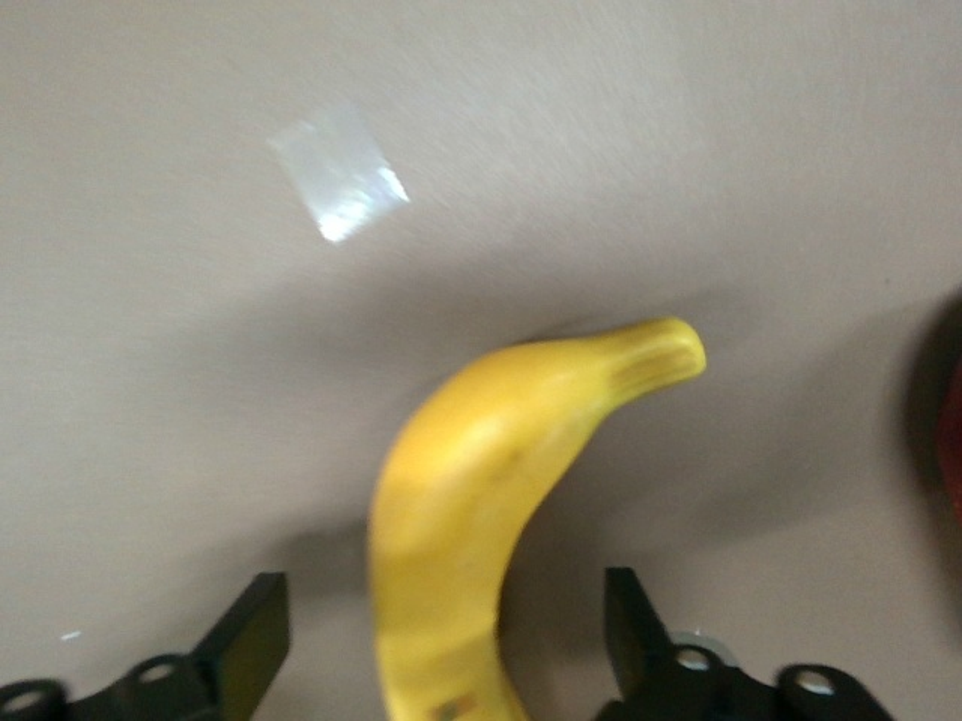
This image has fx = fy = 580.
The distance separating the banana located at (x=481, y=481) from the fingertips is 4.6 centimetres.
